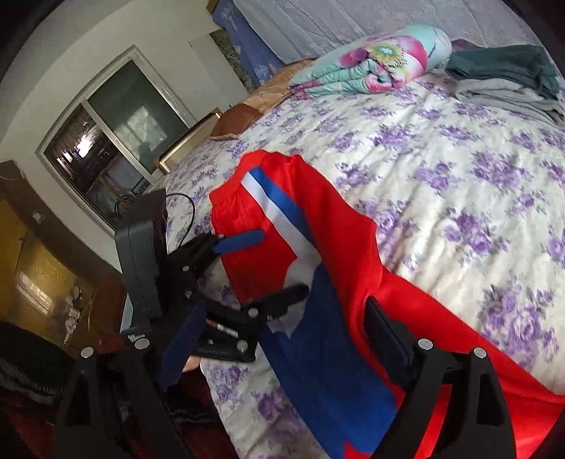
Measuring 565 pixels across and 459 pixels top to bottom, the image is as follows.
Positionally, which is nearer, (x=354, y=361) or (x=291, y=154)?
(x=354, y=361)

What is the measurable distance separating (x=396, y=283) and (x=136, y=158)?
1936 millimetres

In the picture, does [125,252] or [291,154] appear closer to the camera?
[125,252]

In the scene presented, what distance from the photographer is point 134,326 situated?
13.2 centimetres

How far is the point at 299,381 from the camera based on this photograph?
0.123 metres

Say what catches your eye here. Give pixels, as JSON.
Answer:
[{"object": "window", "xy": [117, 141]}, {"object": "pants", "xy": [353, 247]}]

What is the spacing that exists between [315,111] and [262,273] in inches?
16.81

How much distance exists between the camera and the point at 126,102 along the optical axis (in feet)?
3.688

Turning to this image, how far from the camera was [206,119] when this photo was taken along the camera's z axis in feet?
4.593

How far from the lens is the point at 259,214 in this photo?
10.17 inches

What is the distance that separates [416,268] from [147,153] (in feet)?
6.317

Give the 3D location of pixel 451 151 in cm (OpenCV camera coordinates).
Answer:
(19.6, -10.4, 18.2)

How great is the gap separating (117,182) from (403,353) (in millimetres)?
2258

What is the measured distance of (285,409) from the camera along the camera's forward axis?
0.120m

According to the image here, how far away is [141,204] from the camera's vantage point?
0.132 metres

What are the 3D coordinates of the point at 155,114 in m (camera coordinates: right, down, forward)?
(-1.039, -1.013, 1.304)

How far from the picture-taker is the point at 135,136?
1.308m

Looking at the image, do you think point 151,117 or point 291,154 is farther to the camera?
point 151,117
